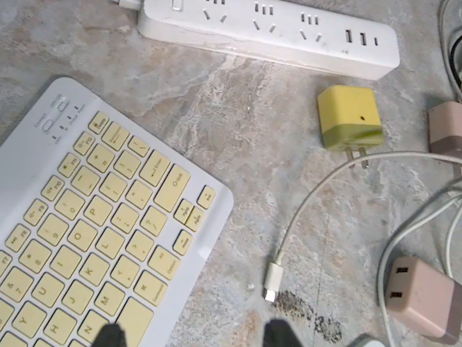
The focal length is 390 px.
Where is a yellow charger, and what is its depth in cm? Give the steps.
Location: (350, 122)
Edge pixels: (346, 86), (354, 149)
Size in the image = sqrt((354 - 346)**2 + (149 - 86)**2) = 64 px
Actual size ~ 4.8 cm
Distance = focal length * actual size / size in the image = 390 * 4.8 / 64 = 29.2 cm
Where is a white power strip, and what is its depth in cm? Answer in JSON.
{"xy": [197, 14], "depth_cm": 29.4}
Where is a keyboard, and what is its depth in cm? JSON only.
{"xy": [71, 244], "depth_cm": 24.9}
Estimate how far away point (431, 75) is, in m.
0.375
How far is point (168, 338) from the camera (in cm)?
24.5
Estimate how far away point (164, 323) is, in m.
0.247
